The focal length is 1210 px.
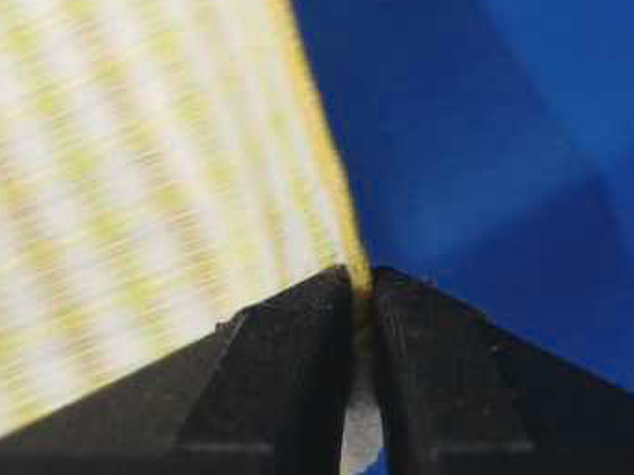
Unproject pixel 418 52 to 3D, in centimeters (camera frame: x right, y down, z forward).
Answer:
(1.9, -3.5, 22.6)

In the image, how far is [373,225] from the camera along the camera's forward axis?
0.719 feet

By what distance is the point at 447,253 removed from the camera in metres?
0.216

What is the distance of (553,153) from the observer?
22.0 cm

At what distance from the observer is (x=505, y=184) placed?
0.219 metres

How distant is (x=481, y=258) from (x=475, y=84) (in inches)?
1.30

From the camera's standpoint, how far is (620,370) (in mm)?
211

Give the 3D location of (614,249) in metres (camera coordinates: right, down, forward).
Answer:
(0.054, 0.002, 0.215)

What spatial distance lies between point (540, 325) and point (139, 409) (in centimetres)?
13.0

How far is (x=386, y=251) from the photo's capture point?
217 mm

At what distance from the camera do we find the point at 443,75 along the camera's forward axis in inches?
8.82

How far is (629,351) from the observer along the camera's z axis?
0.693 feet

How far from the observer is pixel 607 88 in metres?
0.221

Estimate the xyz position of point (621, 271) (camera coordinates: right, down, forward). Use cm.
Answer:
(5.5, 0.6, 21.4)

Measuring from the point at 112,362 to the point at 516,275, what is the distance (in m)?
0.073

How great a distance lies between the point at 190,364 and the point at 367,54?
0.127 m

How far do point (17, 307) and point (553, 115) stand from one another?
101 millimetres
